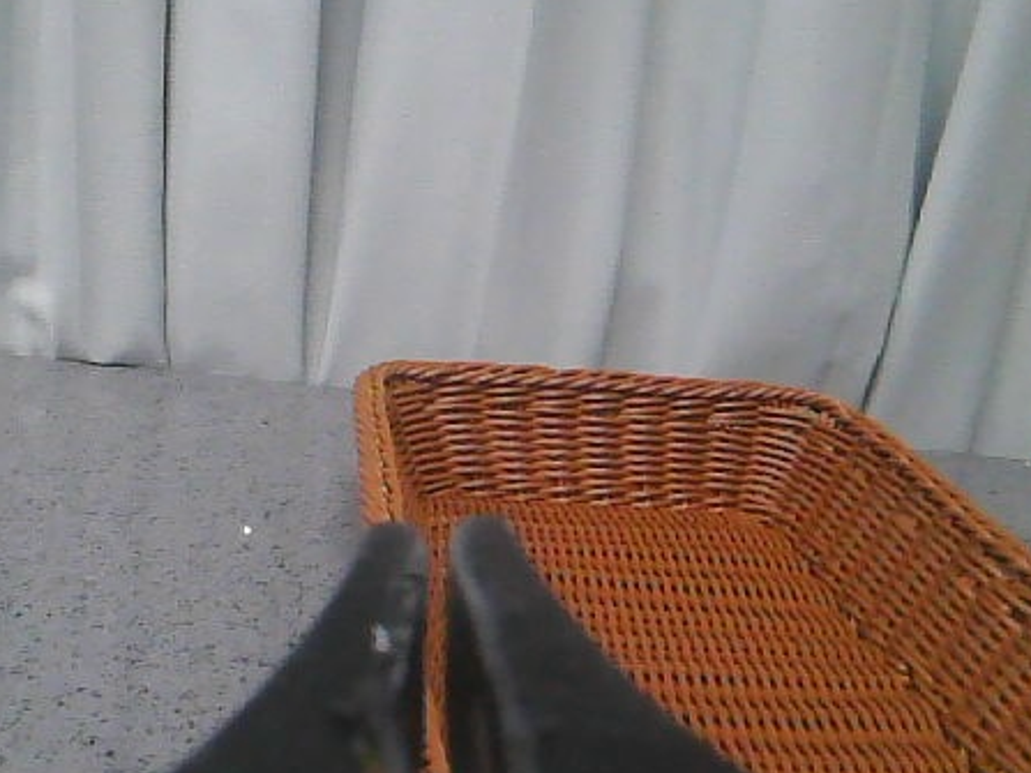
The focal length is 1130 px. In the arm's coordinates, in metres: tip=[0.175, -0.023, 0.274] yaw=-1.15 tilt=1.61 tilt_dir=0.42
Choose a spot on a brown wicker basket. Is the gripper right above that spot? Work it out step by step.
Brown wicker basket: pixel (769, 561)
Going straight down, the gripper lands: below the picture
Error right in the picture ≈ 0.180 m
Error up in the picture ≈ 0.339 m
Picture right, in the arm's axes = (cos(yaw), sin(yaw)) = (cos(-1.15), sin(-1.15)) = (0.408, -0.913)
Picture up, in the arm's axes = (-sin(yaw), cos(yaw)) = (0.913, 0.408)
Move = error right × picture right + error up × picture up = 0.180 × (0.408, -0.913) + 0.339 × (0.913, 0.408) = (0.383, -0.026) m
Goal = tip + move = (0.175, -0.023) + (0.383, -0.026) = (0.558, -0.049) m
Length of the move = √(0.383² + (-0.026)²) = 0.384 m
Lined up (within 0.02 m)? 0.384 ≥ 0.02, so no
